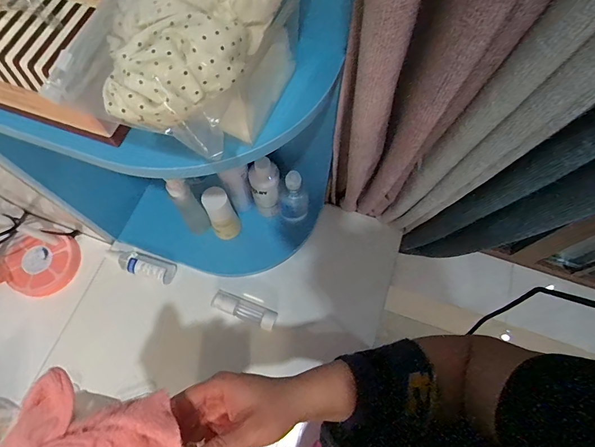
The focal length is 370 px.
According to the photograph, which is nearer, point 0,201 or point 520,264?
point 0,201

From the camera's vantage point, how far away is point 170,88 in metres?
0.219

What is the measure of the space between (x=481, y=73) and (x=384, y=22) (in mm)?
98

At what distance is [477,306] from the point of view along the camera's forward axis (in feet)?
3.583

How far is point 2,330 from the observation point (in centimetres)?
66.3

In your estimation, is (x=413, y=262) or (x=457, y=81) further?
(x=413, y=262)

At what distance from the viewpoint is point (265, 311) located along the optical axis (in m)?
0.664

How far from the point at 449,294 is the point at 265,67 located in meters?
0.984

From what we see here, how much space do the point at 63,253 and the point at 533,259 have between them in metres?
1.192

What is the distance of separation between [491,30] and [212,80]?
0.195m

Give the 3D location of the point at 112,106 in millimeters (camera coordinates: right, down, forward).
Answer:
(-113, -72, 224)

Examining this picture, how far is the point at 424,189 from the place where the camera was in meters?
0.495

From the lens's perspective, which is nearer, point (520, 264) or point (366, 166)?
point (366, 166)

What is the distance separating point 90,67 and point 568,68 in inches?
13.32

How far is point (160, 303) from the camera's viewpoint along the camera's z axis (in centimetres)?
66.2

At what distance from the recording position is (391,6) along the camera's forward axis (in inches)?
9.96

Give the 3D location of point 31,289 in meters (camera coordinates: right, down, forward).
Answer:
(-0.493, 0.122, 0.677)

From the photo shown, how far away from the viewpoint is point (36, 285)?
680mm

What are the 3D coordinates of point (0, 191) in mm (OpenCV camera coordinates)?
(-546, -59, 672)

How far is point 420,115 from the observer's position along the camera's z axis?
35.5cm

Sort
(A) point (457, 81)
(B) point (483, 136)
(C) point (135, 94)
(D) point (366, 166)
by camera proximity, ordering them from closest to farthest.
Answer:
(C) point (135, 94) → (A) point (457, 81) → (B) point (483, 136) → (D) point (366, 166)

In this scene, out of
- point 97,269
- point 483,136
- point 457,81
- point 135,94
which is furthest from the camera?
point 97,269

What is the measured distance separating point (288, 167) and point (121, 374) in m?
0.458
